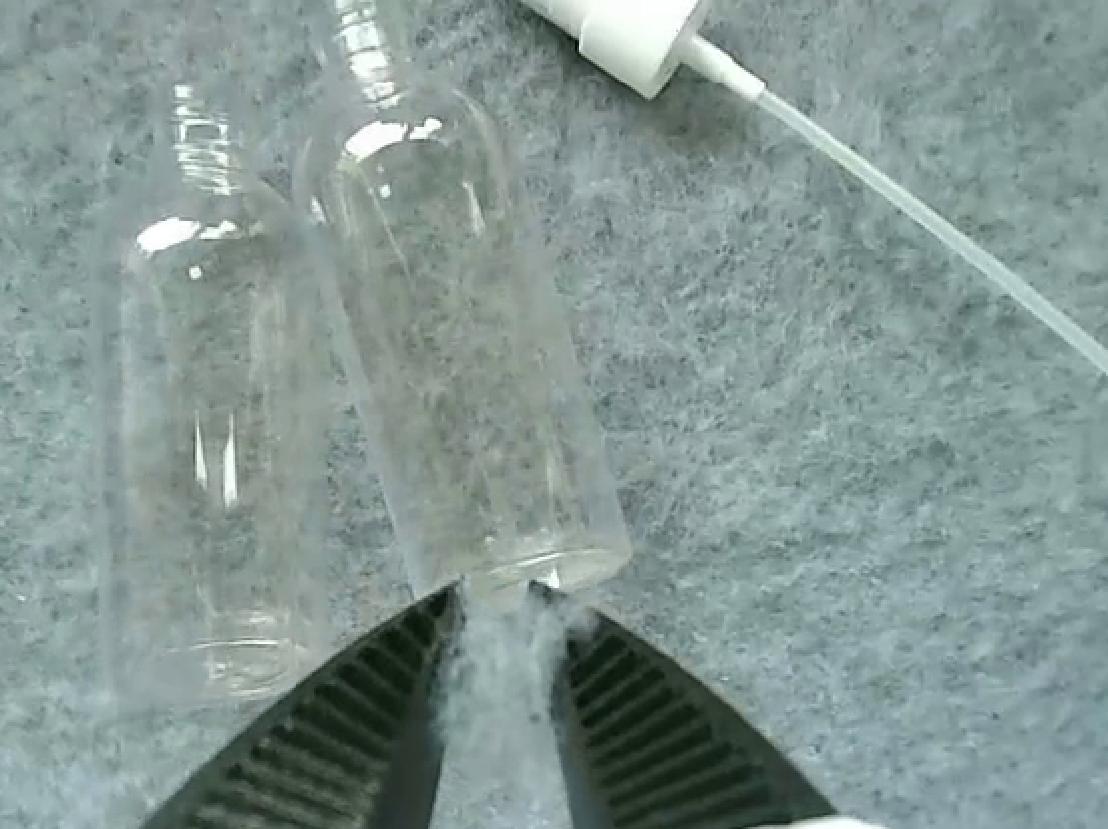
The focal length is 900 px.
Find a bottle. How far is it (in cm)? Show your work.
Position in the image: (450, 329)
Edges: (335, 330), (541, 266)
Size in pixels = √((541 − 335)² + (330 − 266)²) = 216 px
Physical size ≈ 4.5 cm
Depth = focal length × physical size ÷ size in pixels = 900 × 4.5 ÷ 216 = 18.8 cm
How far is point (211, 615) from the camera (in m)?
0.20
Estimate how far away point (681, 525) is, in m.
0.18
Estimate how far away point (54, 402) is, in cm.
19.6
